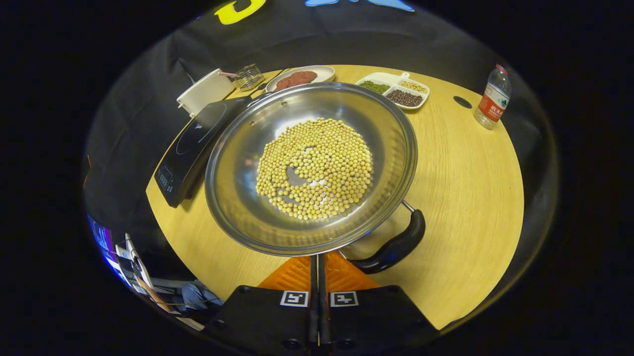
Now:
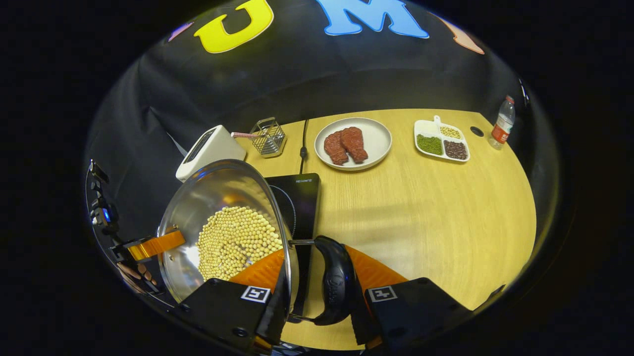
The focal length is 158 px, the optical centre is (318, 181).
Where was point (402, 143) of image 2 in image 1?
hidden
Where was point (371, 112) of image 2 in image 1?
[343, 65]
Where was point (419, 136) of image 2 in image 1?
[366, 81]
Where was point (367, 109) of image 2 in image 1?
[344, 64]
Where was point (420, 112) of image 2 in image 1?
[397, 71]
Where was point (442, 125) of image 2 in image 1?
[408, 81]
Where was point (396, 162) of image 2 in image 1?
hidden
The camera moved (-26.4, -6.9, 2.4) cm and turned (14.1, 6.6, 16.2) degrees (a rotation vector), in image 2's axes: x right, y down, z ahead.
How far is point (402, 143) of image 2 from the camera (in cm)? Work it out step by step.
Match in image 1: hidden, so can't triangulate
Estimated depth ≈ 37.3 cm
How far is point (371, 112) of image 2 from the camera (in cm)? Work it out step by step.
Match in image 1: (343, 65)
Lens distortion: too large to triangulate
Estimated depth ≈ 49.3 cm
